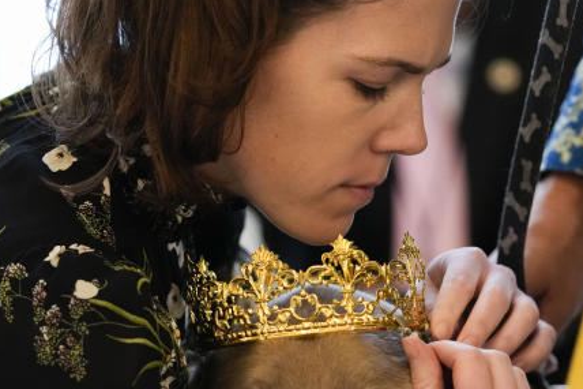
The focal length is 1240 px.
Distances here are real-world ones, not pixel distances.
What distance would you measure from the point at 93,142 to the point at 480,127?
5.12 feet

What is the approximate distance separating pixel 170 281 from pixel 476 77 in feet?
5.09

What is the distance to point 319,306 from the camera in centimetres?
118

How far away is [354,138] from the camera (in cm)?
116

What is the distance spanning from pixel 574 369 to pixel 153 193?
1.59 feet

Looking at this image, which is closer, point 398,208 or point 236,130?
point 236,130

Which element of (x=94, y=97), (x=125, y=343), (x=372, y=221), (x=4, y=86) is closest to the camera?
(x=125, y=343)

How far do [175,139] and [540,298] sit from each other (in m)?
0.57

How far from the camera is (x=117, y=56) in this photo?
1.17 m

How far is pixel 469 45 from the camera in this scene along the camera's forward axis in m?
2.61

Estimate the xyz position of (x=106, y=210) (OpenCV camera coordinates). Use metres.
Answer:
(-0.16, 0.01, 1.10)

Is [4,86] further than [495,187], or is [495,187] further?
[4,86]

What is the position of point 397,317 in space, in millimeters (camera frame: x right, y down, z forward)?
(101, 117, 1186)

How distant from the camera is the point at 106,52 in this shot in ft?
3.80

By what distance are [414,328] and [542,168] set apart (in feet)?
1.30

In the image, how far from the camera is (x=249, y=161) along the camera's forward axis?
1199 millimetres

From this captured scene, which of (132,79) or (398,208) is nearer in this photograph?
(132,79)

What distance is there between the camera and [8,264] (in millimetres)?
1031

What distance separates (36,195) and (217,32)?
0.70 ft

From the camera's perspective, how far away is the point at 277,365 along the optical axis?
46.0 inches

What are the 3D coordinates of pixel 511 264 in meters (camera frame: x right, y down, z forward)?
(0.24, 0.07, 1.33)

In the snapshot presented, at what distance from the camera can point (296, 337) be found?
3.88 feet

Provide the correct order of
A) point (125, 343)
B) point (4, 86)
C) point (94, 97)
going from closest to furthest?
point (125, 343) → point (94, 97) → point (4, 86)
